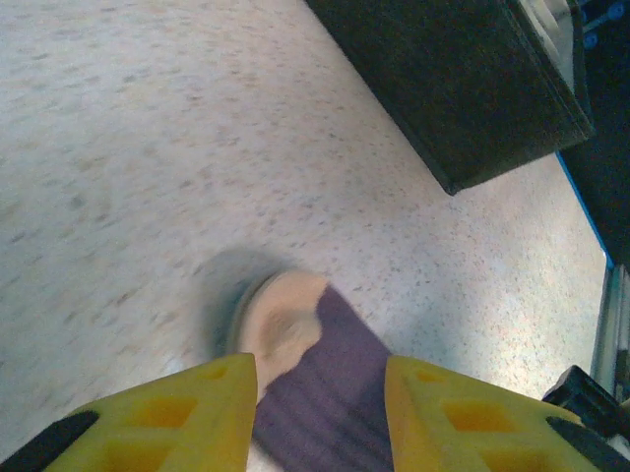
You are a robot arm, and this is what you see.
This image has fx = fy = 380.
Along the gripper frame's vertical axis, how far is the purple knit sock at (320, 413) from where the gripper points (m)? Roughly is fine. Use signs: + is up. -0.08
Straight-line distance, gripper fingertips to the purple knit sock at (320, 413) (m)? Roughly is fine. 0.10
